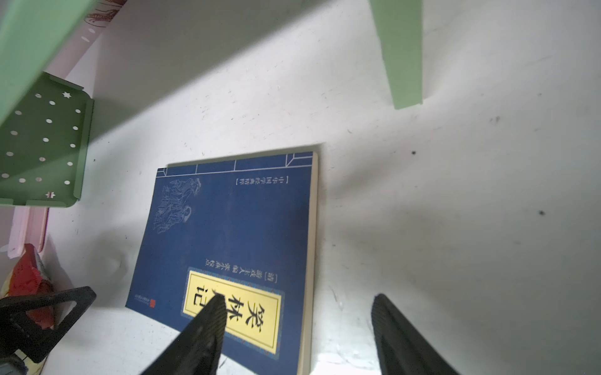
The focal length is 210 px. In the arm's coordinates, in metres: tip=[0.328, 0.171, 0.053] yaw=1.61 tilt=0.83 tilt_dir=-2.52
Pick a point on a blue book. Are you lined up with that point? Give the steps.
Blue book: pixel (228, 241)
Spot straight below the gripper: (334, 285)
Error right in the picture ≈ -0.079 m
Error up in the picture ≈ 0.023 m
Picture right, in the arm's axes = (cos(yaw), sin(yaw)) = (cos(1.61), sin(1.61)) = (-0.039, 0.999)
Picture up, in the arm's axes = (-sin(yaw), cos(yaw)) = (-0.999, -0.039)
Move = error right × picture right + error up × picture up = -0.079 × (-0.039, 0.999) + 0.023 × (-0.999, -0.039) = (-0.020, -0.080) m
Target = tip + move = (0.328, 0.171) + (-0.020, -0.080) = (0.308, 0.091) m
Length of the move = √((-0.020)² + (-0.080)²) = 0.082 m
Lined up (within 0.02 m)? 0.082 ≥ 0.02, so no
